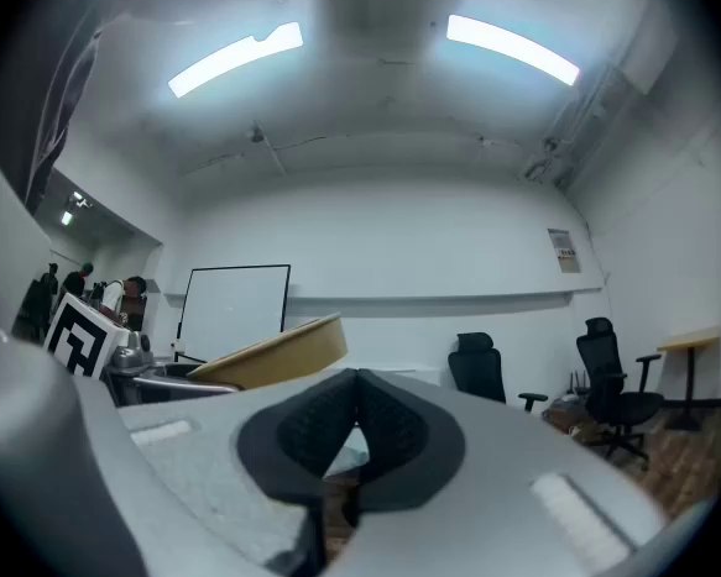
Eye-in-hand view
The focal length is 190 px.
the surface at (430,247) distance from lens: 1.62 metres.
the surface at (358,206) depth from viewpoint: 1.79 metres.
Euclidean the surface at (358,206)–the surface at (350,202): 0.11 metres.
the surface at (350,202) distance from viewpoint: 1.82 metres.
